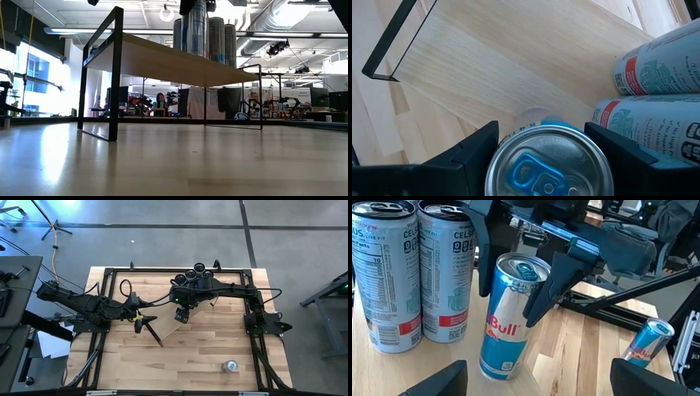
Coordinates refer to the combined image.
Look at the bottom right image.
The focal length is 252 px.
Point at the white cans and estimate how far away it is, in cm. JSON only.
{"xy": [413, 269], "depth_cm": 22.7}
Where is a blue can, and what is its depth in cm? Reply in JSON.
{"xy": [507, 315], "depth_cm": 23.2}
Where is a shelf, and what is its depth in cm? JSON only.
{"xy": [382, 374], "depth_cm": 26.5}
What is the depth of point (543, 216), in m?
0.196
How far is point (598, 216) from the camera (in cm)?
153.4
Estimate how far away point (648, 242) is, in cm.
15.8
